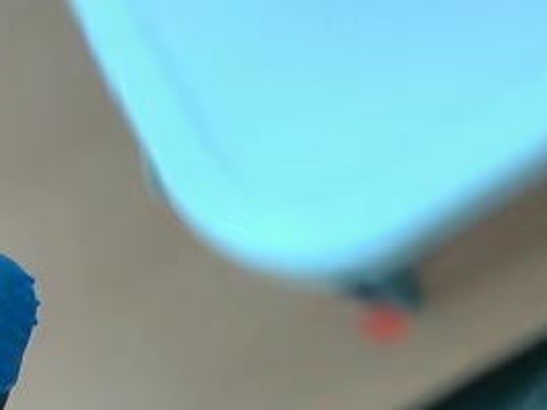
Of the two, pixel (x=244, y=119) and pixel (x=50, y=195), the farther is pixel (x=50, y=195).
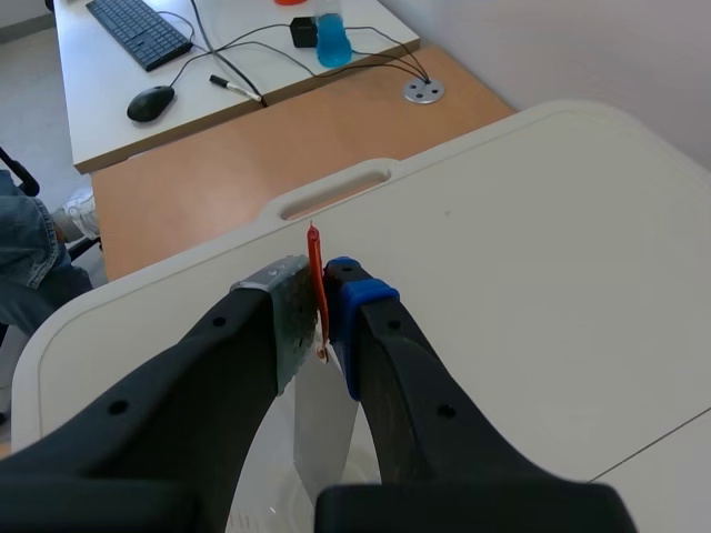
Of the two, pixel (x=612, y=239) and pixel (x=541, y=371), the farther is pixel (x=612, y=239).
